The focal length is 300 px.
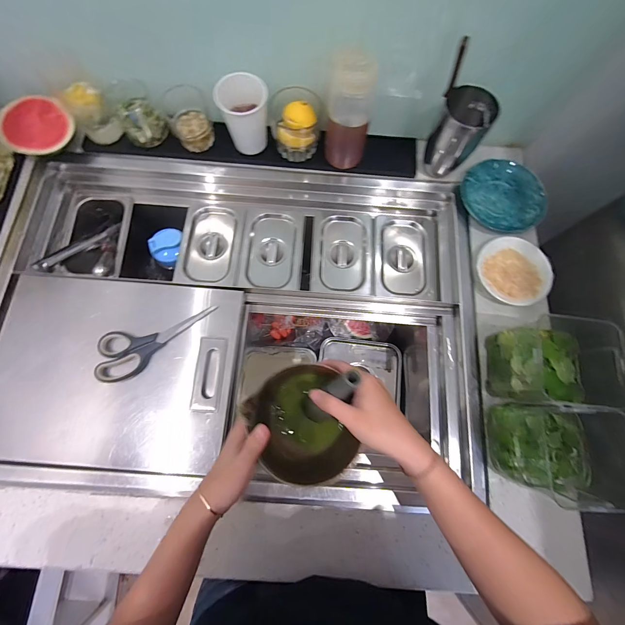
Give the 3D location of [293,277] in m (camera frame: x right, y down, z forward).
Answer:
(-0.033, -0.062, 0.519)

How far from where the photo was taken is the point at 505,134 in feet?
1.78

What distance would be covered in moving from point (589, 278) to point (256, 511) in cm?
65.4

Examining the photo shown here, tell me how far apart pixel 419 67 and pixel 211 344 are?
655 mm

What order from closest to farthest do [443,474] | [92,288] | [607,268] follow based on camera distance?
[443,474]
[607,268]
[92,288]

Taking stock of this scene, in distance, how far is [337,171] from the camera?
1.790 ft

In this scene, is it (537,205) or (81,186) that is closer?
(537,205)

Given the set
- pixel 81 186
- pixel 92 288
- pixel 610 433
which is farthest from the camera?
pixel 92 288

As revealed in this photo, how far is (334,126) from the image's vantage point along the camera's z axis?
1.532 feet

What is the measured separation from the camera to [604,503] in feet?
1.07

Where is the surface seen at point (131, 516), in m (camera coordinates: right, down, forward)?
(-0.238, 0.268, 0.391)

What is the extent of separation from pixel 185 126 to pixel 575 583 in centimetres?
86.1

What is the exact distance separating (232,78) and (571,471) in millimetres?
697

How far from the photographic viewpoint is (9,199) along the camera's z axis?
0.49 meters

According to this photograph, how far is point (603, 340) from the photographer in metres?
0.37

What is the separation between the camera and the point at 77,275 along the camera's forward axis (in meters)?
0.49

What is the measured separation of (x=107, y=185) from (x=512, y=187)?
74.6 centimetres

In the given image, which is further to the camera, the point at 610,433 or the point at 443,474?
the point at 610,433

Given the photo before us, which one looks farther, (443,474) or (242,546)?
(242,546)

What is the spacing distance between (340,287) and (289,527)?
1.178 ft

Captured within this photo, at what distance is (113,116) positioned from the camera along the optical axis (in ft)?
1.58

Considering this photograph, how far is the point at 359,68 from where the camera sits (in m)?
0.38

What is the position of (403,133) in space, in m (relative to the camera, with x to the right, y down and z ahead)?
(0.163, -0.319, 0.529)
